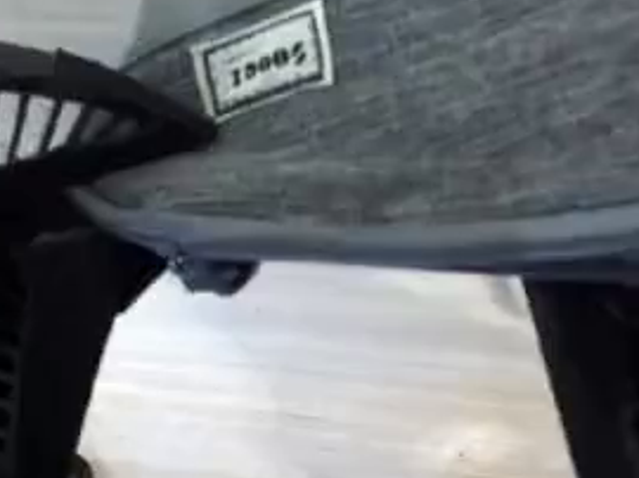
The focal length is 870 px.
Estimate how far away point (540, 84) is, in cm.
16.8
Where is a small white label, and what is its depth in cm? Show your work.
Location: (268, 60)
Endpoints: (254, 25), (278, 97)
Size in the image = √((278 - 254)² + (97 - 25)²) = 76 px
True size ≈ 1.9 cm
Depth = focal length · true size / size in the image = 870 · 1.9 / 76 = 21.8 cm
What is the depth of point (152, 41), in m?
0.225
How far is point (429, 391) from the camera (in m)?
0.313
